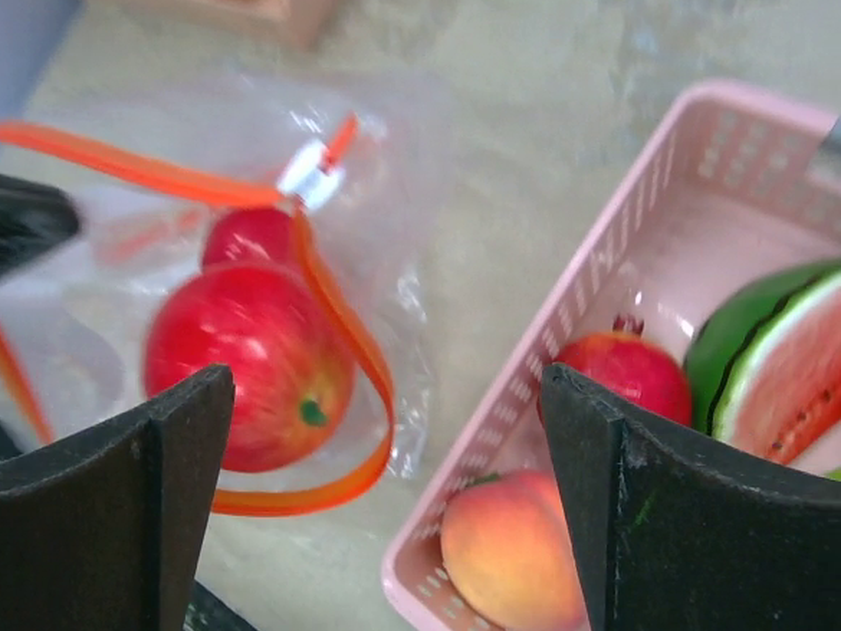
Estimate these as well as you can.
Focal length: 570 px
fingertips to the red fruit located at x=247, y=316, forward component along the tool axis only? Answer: 1.7 inches.
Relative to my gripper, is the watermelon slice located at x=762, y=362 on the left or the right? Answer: Right.
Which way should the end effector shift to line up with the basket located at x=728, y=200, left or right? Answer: Right.
